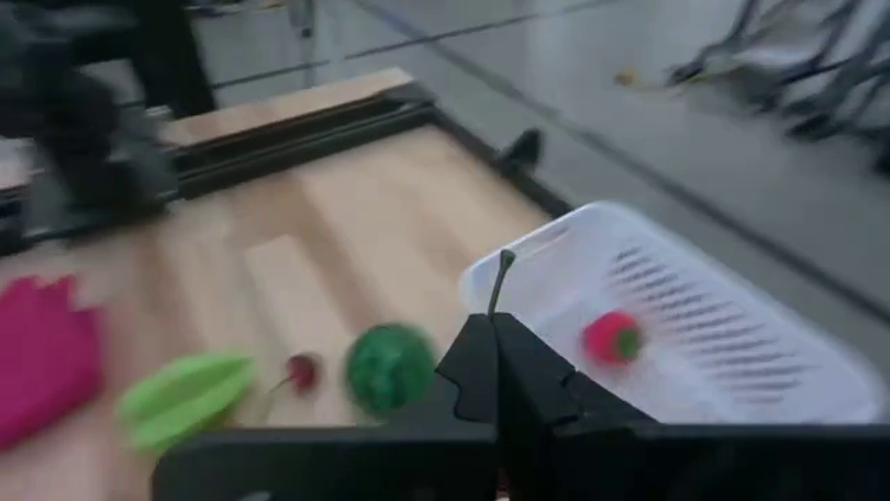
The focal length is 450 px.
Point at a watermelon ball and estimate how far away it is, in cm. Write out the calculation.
Location: (391, 361)
Opposite edges: (349, 391), (427, 342)
Apparent size = √((427 - 349)² + (391 - 342)²) = 92 px
True size ≈ 5.5 cm
Depth = focal length · true size / apparent size = 450 · 5.5 / 92 = 26.9 cm
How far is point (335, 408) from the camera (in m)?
0.309
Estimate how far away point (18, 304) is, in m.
0.319
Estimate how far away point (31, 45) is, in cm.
32.3
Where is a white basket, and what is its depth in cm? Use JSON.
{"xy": [740, 363], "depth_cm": 30.3}
